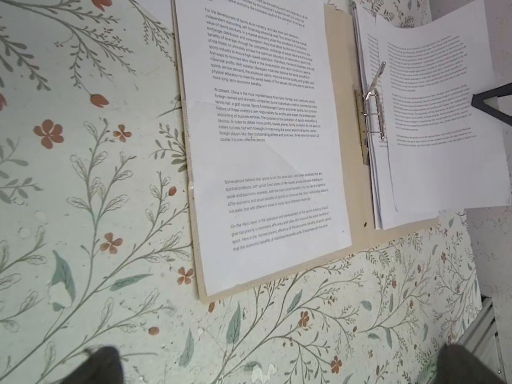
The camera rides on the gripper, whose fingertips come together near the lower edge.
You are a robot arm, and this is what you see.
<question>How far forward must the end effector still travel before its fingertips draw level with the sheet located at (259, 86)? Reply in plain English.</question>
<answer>To be level with the sheet located at (259, 86), the gripper must still advance 29.1 cm.</answer>
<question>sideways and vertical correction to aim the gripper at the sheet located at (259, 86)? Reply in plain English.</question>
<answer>For a straight-on approach to the sheet located at (259, 86), shift the end effector 2.5 cm left and 0.6 cm up.</answer>
